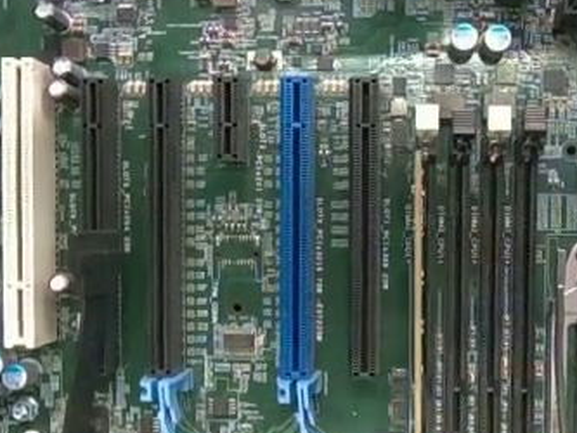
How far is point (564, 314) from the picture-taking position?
0.615 feet

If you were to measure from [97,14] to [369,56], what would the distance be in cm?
8.6

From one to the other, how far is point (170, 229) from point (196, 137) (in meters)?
0.030

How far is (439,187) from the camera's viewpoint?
20.4 cm

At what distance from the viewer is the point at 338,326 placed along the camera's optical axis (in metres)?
0.211

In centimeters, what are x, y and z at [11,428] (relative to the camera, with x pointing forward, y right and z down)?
(22.9, -8.8, 6.8)

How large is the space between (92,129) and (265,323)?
0.258ft

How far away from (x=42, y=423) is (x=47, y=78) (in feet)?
0.355

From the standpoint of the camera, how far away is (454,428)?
0.662ft

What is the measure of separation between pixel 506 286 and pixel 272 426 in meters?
0.085

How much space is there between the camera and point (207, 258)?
218mm

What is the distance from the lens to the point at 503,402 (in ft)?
0.656

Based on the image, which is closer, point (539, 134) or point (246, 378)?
point (539, 134)

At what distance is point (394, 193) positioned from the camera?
0.684 feet

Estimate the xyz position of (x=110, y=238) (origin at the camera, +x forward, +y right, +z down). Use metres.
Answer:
(0.202, -0.050, 0.006)

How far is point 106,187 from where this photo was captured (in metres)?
0.220

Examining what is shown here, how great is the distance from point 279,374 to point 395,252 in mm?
51

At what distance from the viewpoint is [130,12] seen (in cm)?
22.3

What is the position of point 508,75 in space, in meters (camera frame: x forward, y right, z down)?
(0.203, 0.067, -0.043)

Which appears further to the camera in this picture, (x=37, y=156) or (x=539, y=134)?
(x=37, y=156)

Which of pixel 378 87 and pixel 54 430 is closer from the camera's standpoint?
pixel 378 87
